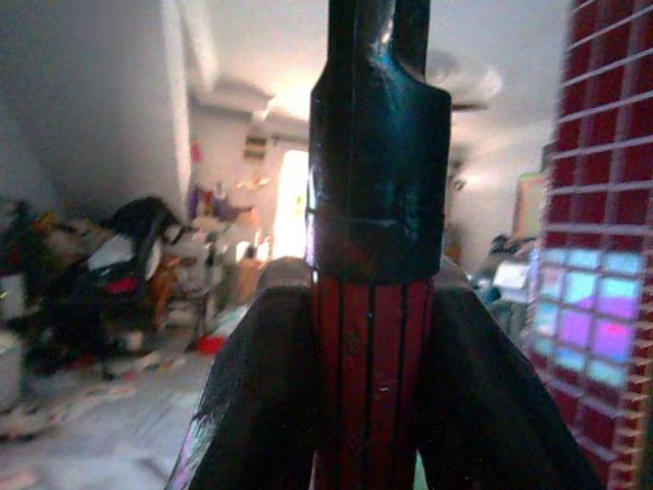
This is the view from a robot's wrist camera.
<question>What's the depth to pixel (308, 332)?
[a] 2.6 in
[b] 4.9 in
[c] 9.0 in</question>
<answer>a</answer>
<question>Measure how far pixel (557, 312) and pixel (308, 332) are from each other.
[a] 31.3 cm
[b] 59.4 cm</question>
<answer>b</answer>
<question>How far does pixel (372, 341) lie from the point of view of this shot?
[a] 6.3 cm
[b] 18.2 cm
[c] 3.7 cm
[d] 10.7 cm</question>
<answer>a</answer>
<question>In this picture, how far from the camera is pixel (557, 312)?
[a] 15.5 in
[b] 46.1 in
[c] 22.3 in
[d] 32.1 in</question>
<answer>c</answer>
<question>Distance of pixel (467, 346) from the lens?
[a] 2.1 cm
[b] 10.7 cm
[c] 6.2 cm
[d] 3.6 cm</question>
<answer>c</answer>
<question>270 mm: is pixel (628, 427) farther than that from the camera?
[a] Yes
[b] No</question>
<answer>a</answer>
